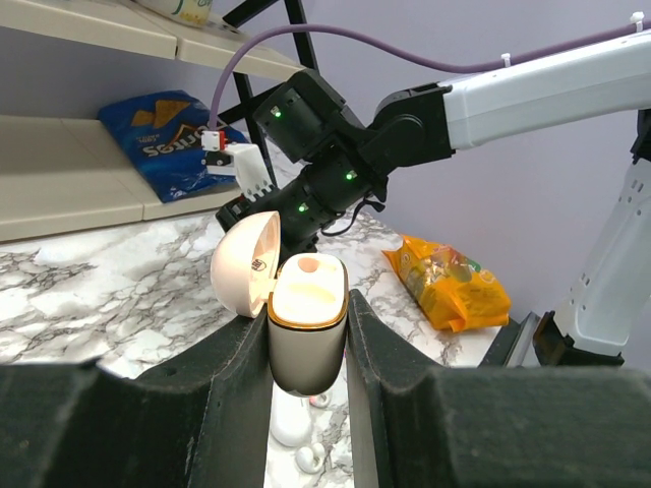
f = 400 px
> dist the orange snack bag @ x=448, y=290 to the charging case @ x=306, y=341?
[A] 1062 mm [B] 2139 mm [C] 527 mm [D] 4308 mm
[C] 527 mm
